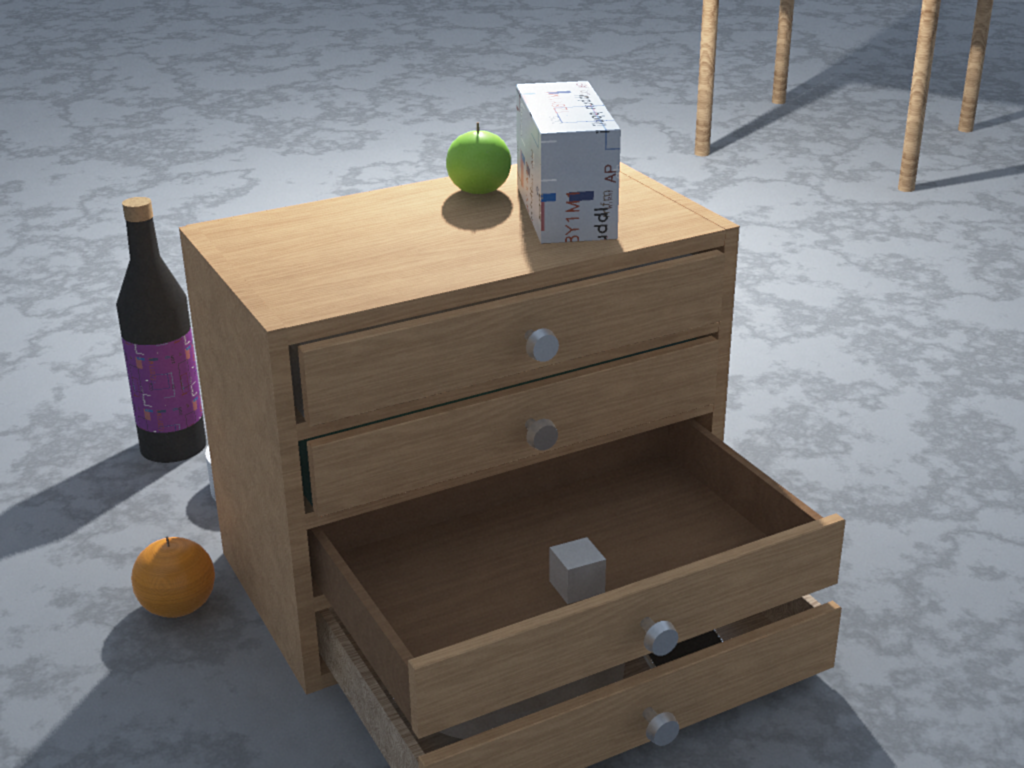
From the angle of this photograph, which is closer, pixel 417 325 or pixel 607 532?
pixel 417 325

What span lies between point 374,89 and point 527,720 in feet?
6.767

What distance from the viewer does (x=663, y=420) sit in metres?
1.249

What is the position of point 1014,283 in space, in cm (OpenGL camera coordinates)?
(72.9, 14.6, -194.4)

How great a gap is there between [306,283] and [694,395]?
37.8 centimetres

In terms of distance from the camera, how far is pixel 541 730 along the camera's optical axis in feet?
3.392

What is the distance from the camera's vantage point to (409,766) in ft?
3.389

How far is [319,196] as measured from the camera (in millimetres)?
2292

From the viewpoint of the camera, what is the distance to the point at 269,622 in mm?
1250

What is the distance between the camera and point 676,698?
109.6cm

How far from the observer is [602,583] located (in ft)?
3.711

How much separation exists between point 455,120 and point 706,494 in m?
1.559

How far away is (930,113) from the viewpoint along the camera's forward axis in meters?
2.675

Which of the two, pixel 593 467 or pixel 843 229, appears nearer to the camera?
pixel 593 467

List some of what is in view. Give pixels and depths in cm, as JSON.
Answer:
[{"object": "bottle", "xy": [158, 346], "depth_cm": 146.1}, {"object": "box", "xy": [568, 162], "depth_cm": 113.0}]

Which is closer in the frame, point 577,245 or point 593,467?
point 577,245

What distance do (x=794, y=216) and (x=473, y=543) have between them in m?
1.177

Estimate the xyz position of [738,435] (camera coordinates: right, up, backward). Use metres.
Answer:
(0.265, -0.060, -1.570)
